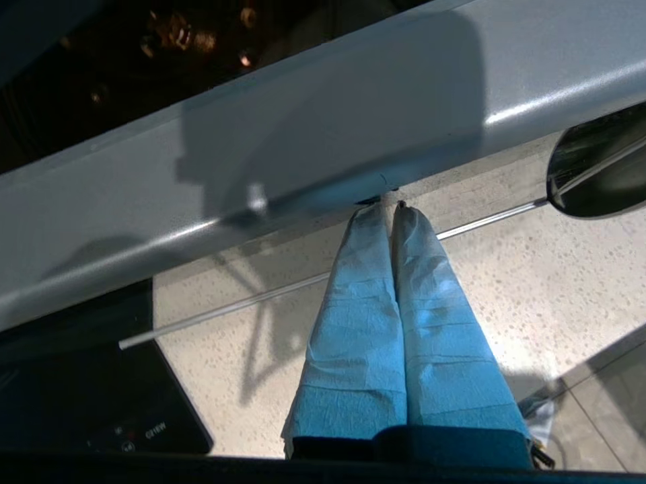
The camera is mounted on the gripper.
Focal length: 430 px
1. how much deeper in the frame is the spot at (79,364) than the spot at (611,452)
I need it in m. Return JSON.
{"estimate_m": 0.086}
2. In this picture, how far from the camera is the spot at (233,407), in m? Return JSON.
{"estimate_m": 0.381}
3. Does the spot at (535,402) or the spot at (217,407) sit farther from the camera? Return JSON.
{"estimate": "spot at (217,407)"}
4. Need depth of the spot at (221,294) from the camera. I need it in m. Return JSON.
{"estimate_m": 0.387}
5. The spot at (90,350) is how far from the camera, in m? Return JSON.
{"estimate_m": 0.409}
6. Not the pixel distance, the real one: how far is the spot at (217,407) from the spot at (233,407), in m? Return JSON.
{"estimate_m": 0.015}
